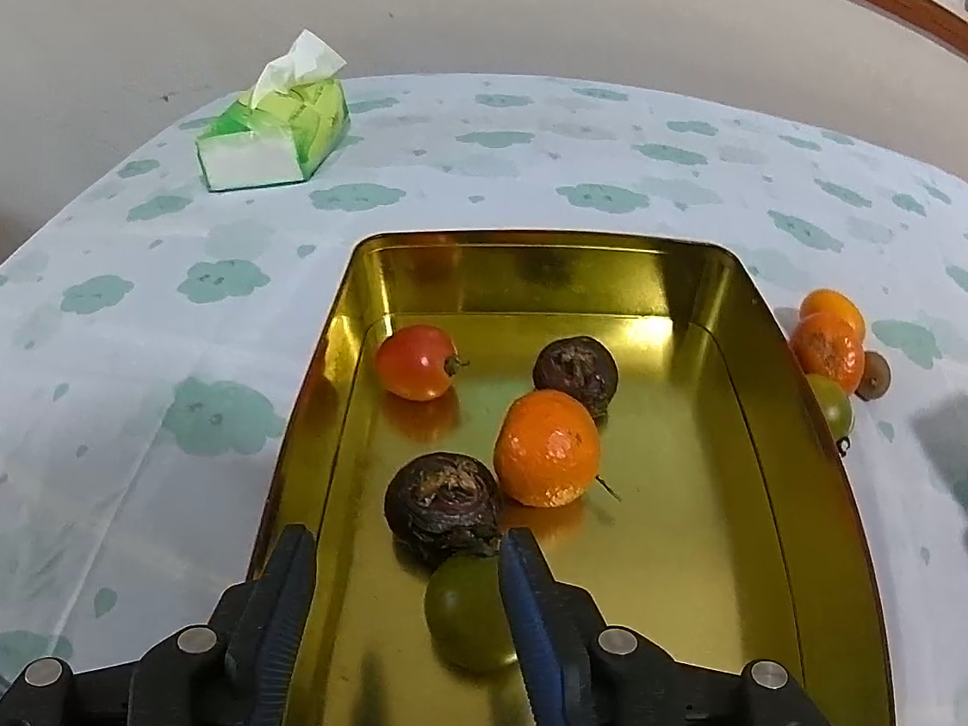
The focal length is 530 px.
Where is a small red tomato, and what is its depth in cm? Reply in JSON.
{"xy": [418, 360], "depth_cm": 20.8}
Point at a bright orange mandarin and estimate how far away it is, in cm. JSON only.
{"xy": [547, 457], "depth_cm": 16.3}
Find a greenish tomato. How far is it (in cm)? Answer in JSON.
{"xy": [466, 617], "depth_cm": 13.7}
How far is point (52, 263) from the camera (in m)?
0.372
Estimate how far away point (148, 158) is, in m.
0.512
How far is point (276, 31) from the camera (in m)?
0.754
